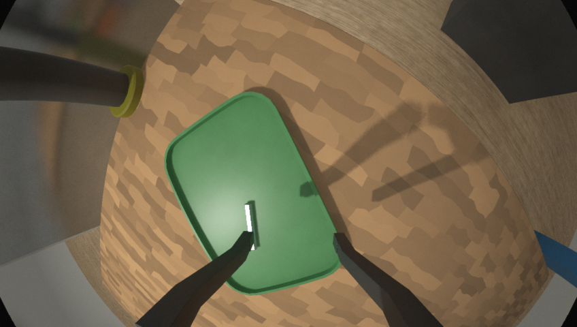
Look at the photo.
From the wrist camera, does the driver bit show up left or right of the gripper?
left
From the wrist camera, does the tray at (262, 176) show up left or right of the gripper?
left
From the wrist camera, does the spot at (280, 292) show up left or right of the gripper?
left
From the wrist camera, does the spot at (435, 308) show up left or right of the gripper?
right
